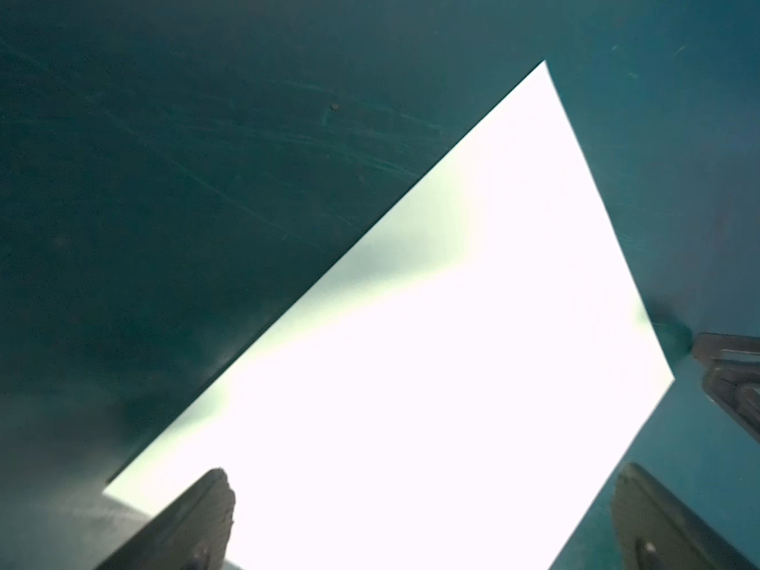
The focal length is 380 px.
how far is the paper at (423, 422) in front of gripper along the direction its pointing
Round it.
The paper at (423, 422) is 5cm ahead.
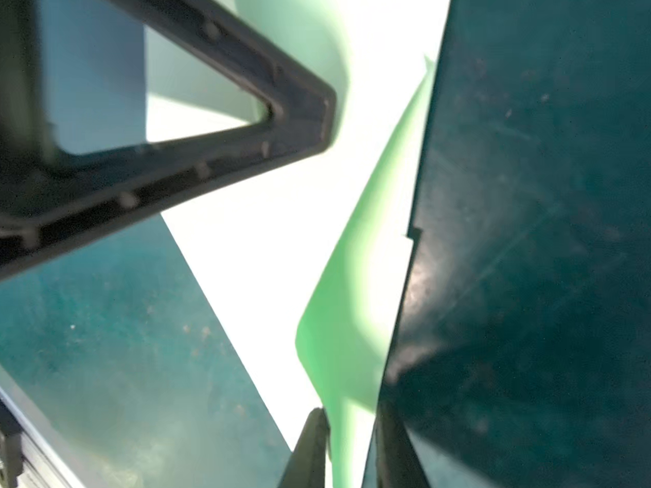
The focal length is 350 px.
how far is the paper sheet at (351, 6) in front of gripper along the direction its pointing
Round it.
The paper sheet at (351, 6) is 4cm ahead.
